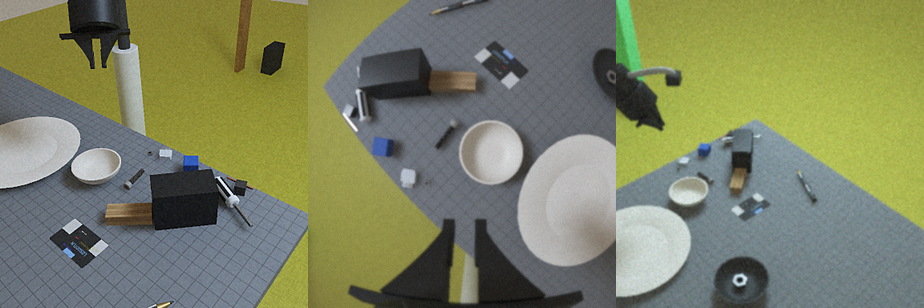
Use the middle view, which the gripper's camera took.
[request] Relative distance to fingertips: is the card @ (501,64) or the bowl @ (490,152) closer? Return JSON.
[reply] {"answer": "bowl"}
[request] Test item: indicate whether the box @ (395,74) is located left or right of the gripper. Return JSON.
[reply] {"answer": "left"}
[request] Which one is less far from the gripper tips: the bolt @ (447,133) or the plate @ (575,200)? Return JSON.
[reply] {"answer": "bolt"}
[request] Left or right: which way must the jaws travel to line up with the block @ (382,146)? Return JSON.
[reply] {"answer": "left"}
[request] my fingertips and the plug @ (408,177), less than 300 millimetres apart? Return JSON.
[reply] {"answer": true}
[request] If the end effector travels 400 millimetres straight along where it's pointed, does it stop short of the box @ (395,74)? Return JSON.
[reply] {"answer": false}
